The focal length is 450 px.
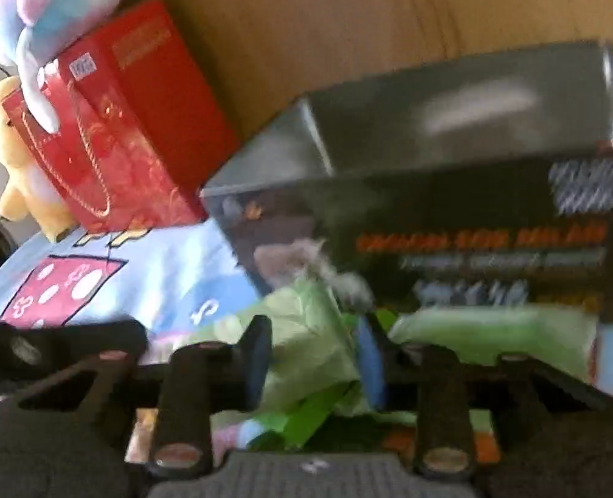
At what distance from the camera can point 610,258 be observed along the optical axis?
13.7 cm

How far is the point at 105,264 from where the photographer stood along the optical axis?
45.3 cm

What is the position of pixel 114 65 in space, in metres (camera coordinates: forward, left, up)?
(0.317, 0.154, 0.144)

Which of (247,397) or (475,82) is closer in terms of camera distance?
(247,397)

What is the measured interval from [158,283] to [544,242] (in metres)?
0.320

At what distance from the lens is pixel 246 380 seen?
89 millimetres

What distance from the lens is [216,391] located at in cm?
8.6

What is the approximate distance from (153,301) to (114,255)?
13.2 cm

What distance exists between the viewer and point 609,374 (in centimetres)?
14.3

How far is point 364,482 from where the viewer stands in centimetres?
5.4

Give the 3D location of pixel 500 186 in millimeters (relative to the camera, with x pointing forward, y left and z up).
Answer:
(141, -65, 20)

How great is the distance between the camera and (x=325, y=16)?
30.5 cm

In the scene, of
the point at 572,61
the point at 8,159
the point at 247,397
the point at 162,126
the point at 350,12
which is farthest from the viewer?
the point at 8,159

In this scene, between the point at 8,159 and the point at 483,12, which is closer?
the point at 483,12

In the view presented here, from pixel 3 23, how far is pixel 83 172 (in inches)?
6.71

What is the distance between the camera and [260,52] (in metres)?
0.356

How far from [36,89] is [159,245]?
7.42 inches
